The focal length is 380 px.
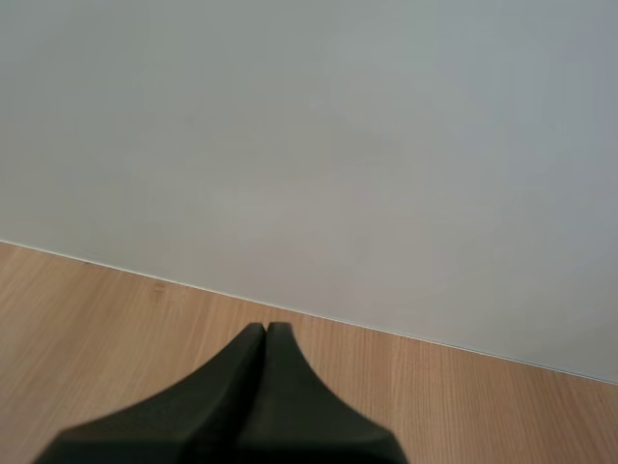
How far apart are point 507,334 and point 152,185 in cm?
31.1

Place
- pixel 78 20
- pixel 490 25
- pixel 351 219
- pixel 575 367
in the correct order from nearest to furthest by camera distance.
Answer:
1. pixel 490 25
2. pixel 78 20
3. pixel 351 219
4. pixel 575 367

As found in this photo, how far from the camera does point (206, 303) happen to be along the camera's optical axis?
0.334 m

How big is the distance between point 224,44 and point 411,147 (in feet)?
0.354

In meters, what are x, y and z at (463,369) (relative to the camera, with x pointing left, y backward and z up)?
(-0.136, -0.334, -0.120)

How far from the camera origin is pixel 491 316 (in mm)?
305

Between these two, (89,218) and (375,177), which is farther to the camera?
(89,218)

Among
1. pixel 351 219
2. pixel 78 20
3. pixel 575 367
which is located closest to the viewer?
pixel 78 20

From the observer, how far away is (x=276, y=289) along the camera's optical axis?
32.4cm

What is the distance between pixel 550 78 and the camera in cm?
16.6

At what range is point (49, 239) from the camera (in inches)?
12.75

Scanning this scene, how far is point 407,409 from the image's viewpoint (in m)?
0.302

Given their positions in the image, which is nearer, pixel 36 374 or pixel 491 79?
pixel 491 79

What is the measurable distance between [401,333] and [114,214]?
0.868 feet

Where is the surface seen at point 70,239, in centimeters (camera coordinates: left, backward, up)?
(20.8, -31.9, -0.3)

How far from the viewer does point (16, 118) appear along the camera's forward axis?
23.0 cm

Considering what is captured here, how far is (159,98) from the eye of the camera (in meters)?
0.204

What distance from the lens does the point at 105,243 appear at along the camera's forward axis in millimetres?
314

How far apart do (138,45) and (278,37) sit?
7.2cm

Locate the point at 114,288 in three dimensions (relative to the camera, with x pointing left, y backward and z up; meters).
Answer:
(0.173, -0.326, -0.046)

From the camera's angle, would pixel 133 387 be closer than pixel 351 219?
No

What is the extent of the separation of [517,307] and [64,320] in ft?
1.185

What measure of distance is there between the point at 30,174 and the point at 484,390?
1.313ft
